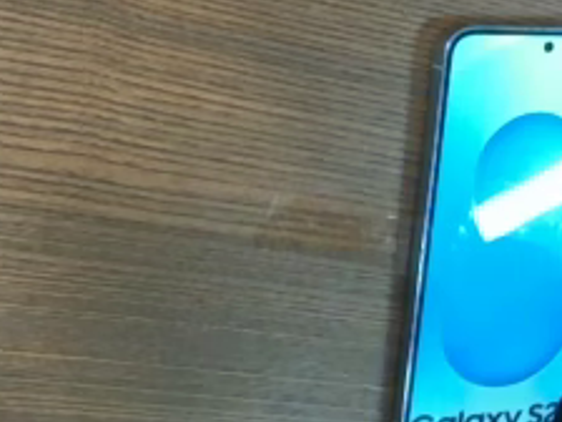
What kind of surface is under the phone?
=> It is a brown surface with a wood-grain pattern.
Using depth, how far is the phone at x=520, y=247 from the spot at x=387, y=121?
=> Roughly 2.5 inches.
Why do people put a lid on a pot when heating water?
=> The lid keeps heat in, so the water boils sooner.
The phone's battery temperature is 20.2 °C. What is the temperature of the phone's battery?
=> 20.2 °C
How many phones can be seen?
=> There is one phone, partly out of view.
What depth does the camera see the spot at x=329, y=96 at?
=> It's roughly 9.7 inches from the lens.
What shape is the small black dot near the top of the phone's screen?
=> Round
